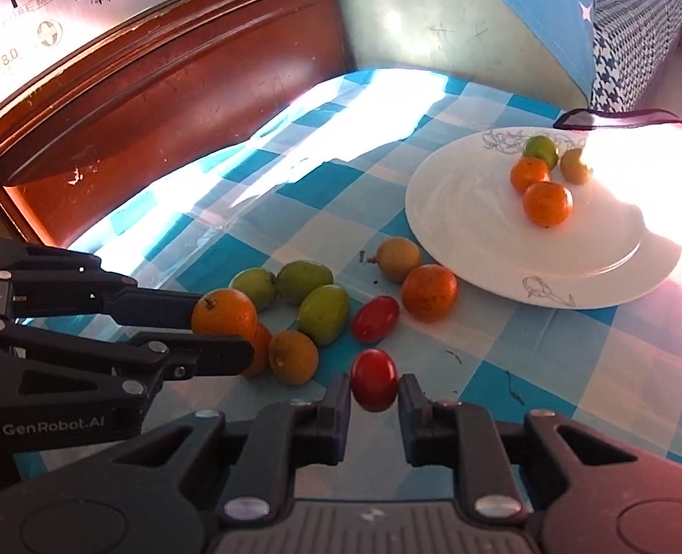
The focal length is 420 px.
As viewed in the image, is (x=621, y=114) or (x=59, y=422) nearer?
(x=59, y=422)

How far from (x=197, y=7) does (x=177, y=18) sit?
0.080 feet

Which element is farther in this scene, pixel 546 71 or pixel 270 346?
pixel 546 71

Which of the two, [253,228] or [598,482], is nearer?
[598,482]

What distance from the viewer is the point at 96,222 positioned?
14.57 inches

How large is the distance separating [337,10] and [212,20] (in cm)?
19.3

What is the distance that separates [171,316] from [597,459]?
0.593 feet

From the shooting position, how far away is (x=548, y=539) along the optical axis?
0.143 ft

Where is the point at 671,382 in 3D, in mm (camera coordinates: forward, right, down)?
(173, 177, 57)

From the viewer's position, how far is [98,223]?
1.214 ft

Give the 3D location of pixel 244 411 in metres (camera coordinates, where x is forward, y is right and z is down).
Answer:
(0.229, -0.055, 0.075)

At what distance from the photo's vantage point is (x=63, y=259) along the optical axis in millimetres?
169

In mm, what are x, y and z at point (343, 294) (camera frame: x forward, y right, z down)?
(241, 1, 10)

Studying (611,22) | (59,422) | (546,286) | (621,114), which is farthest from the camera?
(611,22)

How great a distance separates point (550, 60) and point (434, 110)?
13.7 centimetres

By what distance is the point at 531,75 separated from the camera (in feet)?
1.26

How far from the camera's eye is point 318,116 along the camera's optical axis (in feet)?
1.54

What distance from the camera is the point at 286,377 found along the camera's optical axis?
0.22m

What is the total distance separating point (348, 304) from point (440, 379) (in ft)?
0.22

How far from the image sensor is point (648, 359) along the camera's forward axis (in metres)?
0.19

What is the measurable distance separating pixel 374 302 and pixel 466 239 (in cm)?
7.8

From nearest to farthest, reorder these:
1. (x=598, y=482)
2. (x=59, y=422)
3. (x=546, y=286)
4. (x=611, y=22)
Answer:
(x=598, y=482)
(x=59, y=422)
(x=546, y=286)
(x=611, y=22)

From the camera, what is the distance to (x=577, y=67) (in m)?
0.35
